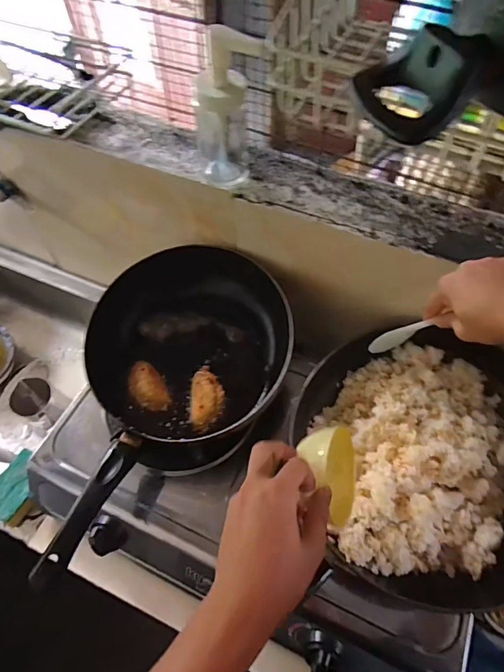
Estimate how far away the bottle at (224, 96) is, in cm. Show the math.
Endpoints: (236, 30), (213, 185)
Real span ≈ 18.1 cm
Apparent span = √((236 − 213)² + (185 − 30)²) = 157 px
Focal length ≈ 420 px
Distance from the camera = focal length × real span ÷ apparent span = 420 × 18.1 ÷ 157 = 48.4 cm
